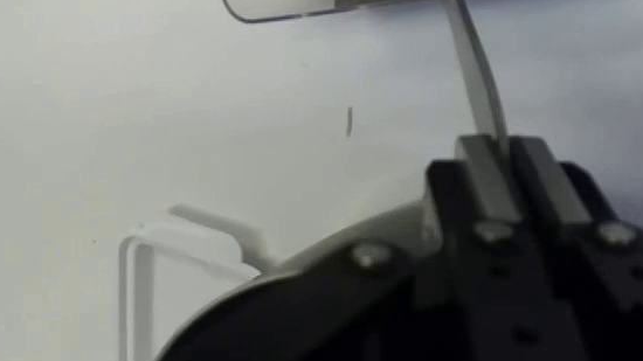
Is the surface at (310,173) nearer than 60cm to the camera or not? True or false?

True.

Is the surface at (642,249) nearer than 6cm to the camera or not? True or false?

False.

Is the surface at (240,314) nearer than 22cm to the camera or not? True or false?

True.

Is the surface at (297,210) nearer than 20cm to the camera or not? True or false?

False.

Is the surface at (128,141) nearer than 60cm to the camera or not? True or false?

True.

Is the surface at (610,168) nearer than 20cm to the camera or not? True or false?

False.

